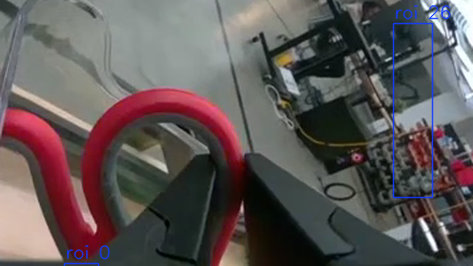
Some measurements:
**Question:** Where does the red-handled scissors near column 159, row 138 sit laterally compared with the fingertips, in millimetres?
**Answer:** Something like 32 millimeters to the left.

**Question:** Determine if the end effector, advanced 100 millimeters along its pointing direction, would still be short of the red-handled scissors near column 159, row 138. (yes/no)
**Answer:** yes

